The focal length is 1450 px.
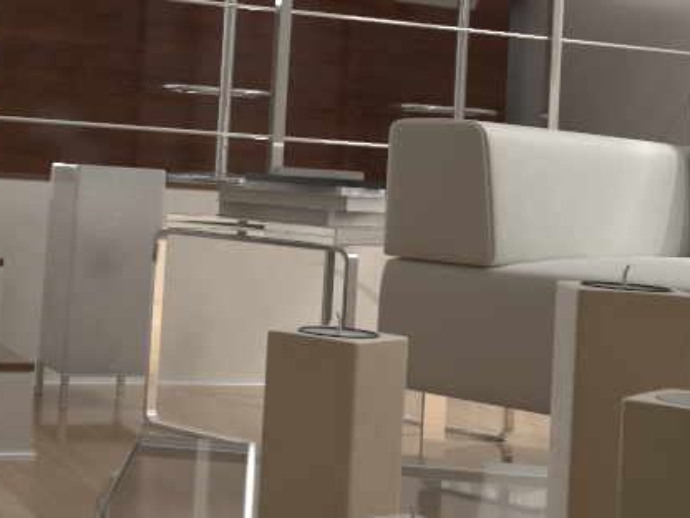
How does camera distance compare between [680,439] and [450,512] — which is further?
[450,512]

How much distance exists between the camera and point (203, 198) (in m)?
3.29

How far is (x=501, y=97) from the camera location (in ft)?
16.9

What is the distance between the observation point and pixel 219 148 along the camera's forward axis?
167 inches

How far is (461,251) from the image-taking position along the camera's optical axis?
6.85 feet

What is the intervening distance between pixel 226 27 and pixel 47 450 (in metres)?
2.04

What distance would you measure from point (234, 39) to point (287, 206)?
5.59 ft

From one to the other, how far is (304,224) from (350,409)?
1635 mm

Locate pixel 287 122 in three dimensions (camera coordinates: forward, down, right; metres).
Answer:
(4.78, -0.45, -0.19)

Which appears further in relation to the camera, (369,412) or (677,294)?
(369,412)

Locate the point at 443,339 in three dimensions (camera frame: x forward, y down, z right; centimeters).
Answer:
(211, 11, 14)

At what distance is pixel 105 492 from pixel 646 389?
1.90 feet

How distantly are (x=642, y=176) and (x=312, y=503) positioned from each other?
1.61 meters

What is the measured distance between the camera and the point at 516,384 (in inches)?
80.1

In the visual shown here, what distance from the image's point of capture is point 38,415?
2.75 metres

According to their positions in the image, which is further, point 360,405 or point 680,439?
point 360,405

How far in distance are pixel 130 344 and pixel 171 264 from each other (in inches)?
15.8

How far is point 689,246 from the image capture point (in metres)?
2.54

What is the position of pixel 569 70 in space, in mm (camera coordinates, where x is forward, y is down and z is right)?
(4973, -637, 750)

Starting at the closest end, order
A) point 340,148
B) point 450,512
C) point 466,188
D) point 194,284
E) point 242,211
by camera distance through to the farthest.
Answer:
point 450,512 → point 466,188 → point 242,211 → point 194,284 → point 340,148

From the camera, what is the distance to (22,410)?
2373 mm

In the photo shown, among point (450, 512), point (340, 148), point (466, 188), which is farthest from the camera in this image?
point (340, 148)

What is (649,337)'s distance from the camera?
84cm
